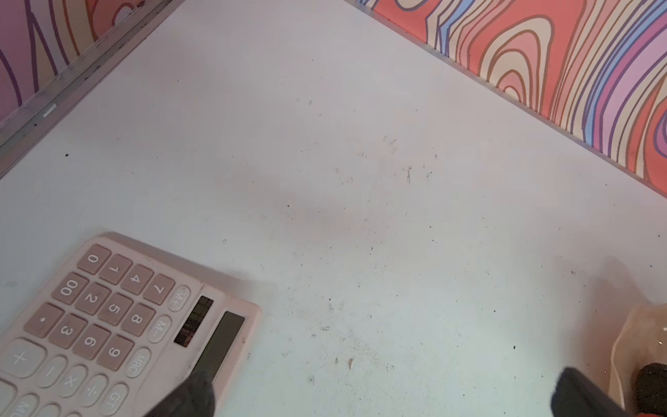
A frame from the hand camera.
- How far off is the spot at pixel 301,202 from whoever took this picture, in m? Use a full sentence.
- Seen from the camera, the spot at pixel 301,202 lies at a depth of 0.355 meters.
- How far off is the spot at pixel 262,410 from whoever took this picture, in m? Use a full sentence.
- Seen from the camera, the spot at pixel 262,410 lies at a depth of 0.281 meters.
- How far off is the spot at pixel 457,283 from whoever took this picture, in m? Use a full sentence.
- Seen from the camera, the spot at pixel 457,283 lies at a depth of 0.363 meters.
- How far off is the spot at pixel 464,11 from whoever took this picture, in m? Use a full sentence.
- Seen from the camera, the spot at pixel 464,11 lies at a depth of 0.471 meters.
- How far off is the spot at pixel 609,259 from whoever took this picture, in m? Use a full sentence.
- Seen from the camera, the spot at pixel 609,259 lies at a depth of 0.437 meters.
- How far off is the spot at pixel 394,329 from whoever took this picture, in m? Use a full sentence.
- Seen from the camera, the spot at pixel 394,329 lies at a depth of 0.329 meters.
